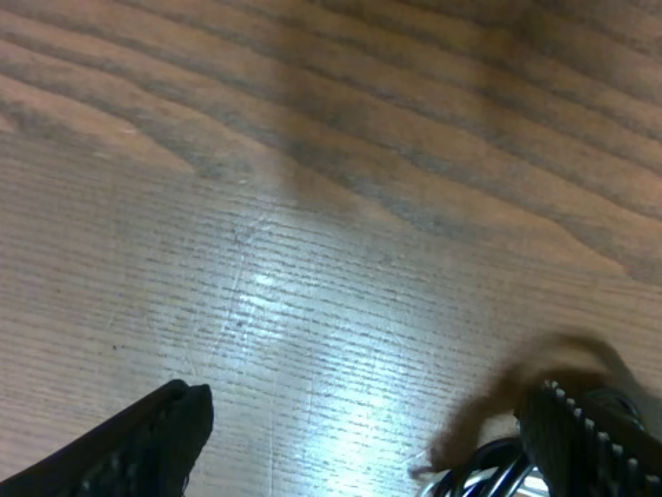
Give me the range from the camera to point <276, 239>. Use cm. 16.5 cm
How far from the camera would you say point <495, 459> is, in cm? 16.4 cm
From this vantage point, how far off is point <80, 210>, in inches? 6.6 in
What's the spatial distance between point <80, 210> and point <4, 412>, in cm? 9.6 cm
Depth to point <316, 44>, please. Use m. 0.145 m
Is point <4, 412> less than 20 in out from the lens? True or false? true
